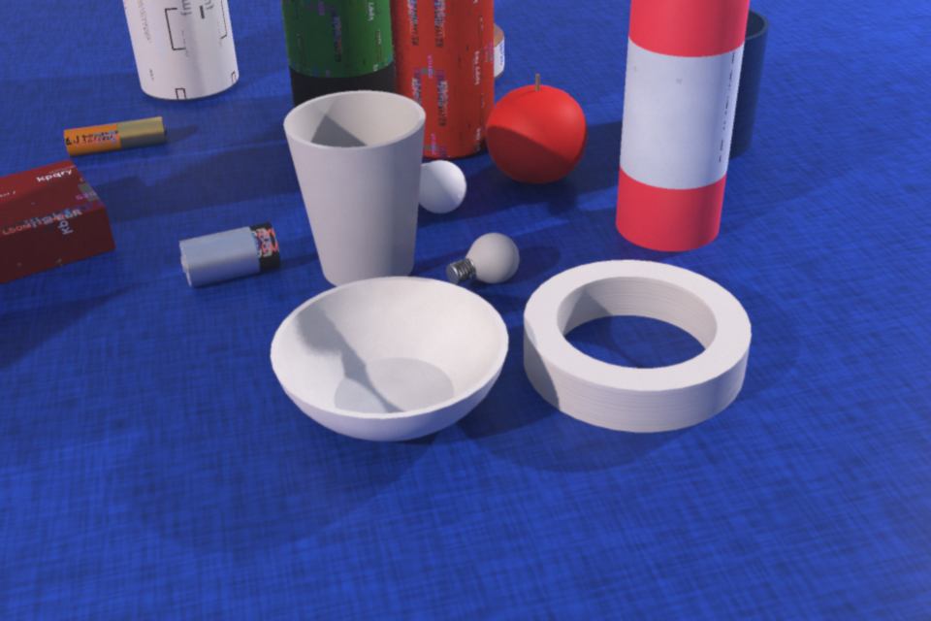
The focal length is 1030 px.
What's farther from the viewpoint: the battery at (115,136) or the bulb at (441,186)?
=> The battery.
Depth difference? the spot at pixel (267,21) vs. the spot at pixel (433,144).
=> Around 24.5 centimeters, I think.
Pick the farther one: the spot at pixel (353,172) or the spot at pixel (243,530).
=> I think the spot at pixel (353,172).
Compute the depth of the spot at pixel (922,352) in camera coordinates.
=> Maybe 50.6 centimeters.
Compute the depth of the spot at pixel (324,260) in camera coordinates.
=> 56.1 centimeters, roughly.
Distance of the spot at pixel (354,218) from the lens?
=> It's roughly 52.9 centimeters from the lens.
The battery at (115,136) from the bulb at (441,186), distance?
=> 24.6 centimeters
